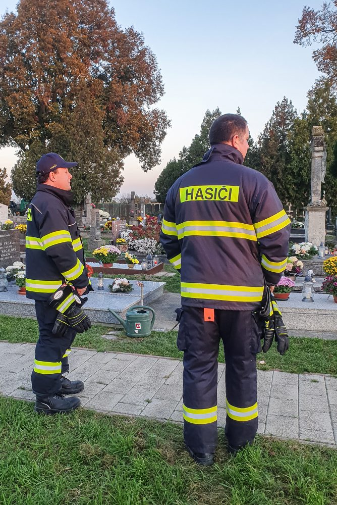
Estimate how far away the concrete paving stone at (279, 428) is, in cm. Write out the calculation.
Opposite edges: (266, 425), (298, 429)
True size ≈ 26.2 cm
Size in pixels = √((298 − 266)² + (429 − 425)²) = 32 px
Focal length ≈ 420 px
Depth = focal length × true size / size in pixels = 420 × 26.2 / 32 = 343.9 cm
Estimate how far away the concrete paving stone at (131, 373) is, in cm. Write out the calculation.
Opposite edges: (118, 377), (148, 369)
True size ≈ 33.2 cm
Size in pixels = √((148 − 118)² + (377 − 369)²) = 31 px
Depth = focal length × true size / size in pixels = 420 × 33.2 / 31 = 449.8 cm
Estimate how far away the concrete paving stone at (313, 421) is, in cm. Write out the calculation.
Opposite edges: (299, 421), (331, 422)
True size ≈ 26.4 cm
Size in pixels = √((331 − 299)² + (422 − 421)²) = 32 px
Depth = focal length × true size / size in pixels = 420 × 26.4 / 32 = 346.5 cm
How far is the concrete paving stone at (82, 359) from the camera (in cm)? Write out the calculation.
Opposite edges: (70, 352), (96, 352)
True size ≈ 30.9 cm
Size in pixels = 96 − 70 = 26 px
Depth = focal length × true size / size in pixels = 420 × 30.9 / 26 = 499.2 cm
